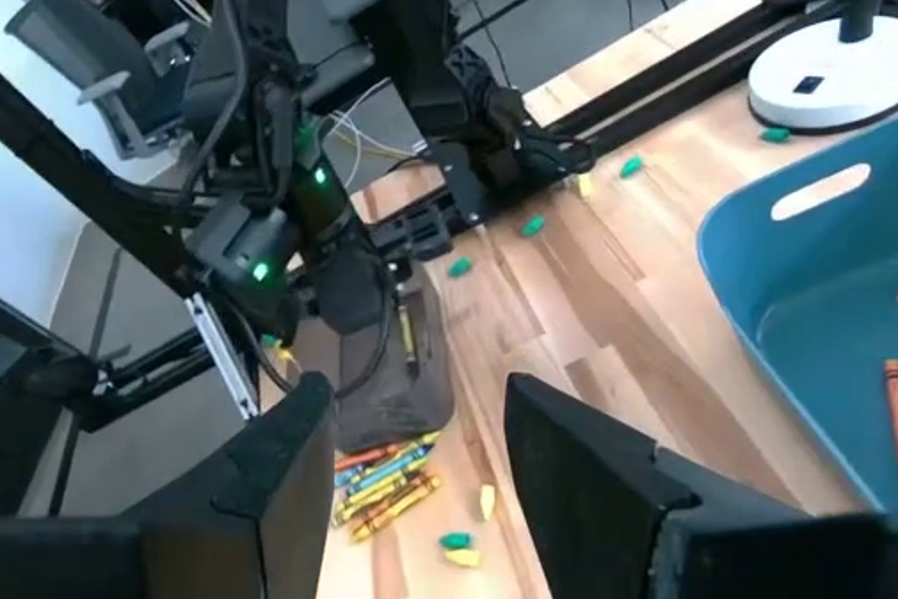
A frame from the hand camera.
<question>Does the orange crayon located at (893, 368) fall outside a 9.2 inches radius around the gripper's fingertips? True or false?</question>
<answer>True</answer>
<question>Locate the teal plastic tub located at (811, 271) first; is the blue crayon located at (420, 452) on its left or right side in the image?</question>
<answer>Left</answer>
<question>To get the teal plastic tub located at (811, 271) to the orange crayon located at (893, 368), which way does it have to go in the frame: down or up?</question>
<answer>Down</answer>
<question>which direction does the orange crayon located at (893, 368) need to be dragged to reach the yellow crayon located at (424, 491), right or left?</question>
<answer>Left</answer>
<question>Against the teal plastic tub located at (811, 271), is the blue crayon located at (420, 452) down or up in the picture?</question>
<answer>Down</answer>
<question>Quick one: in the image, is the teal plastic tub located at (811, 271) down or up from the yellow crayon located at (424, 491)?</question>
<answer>Up</answer>
